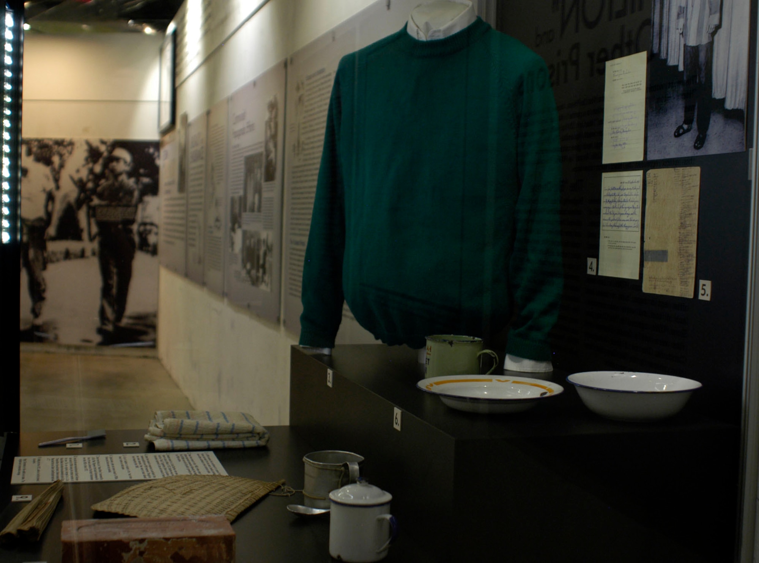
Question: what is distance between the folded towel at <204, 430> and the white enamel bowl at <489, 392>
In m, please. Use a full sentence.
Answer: As the crow flies, the folded towel at <204, 430> to the white enamel bowl at <489, 392> is 0.75 m.

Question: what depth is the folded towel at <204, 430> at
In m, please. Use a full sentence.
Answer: The distance from the camera to the folded towel at <204, 430> is 2.34 m.

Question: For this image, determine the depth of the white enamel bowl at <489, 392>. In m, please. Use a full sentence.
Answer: The scene depth at the white enamel bowl at <489, 392> is 1.88 m.

